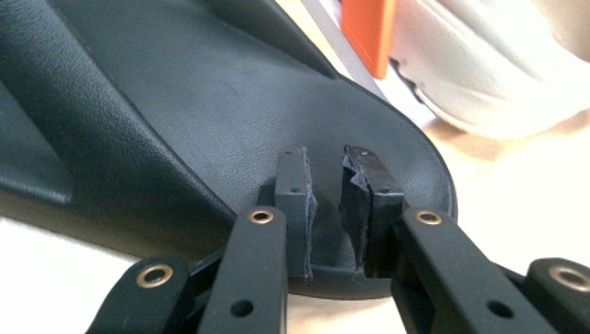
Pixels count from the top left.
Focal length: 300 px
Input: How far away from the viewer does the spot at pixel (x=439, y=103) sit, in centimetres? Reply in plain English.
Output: The spot at pixel (x=439, y=103) sits 15.5 cm from the camera.
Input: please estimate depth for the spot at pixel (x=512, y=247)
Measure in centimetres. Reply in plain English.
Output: The camera is separated from the spot at pixel (x=512, y=247) by 15.5 cm.
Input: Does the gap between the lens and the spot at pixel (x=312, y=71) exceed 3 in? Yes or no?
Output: Yes
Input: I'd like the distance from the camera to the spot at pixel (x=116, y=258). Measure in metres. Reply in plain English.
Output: The spot at pixel (x=116, y=258) lies at roughly 0.104 m from the camera.
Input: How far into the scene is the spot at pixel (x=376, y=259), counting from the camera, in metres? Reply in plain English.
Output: In camera coordinates, the spot at pixel (x=376, y=259) has a depth of 0.078 m.
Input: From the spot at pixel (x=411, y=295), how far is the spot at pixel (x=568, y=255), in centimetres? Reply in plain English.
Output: As the crow flies, the spot at pixel (x=411, y=295) to the spot at pixel (x=568, y=255) is 15.8 cm.
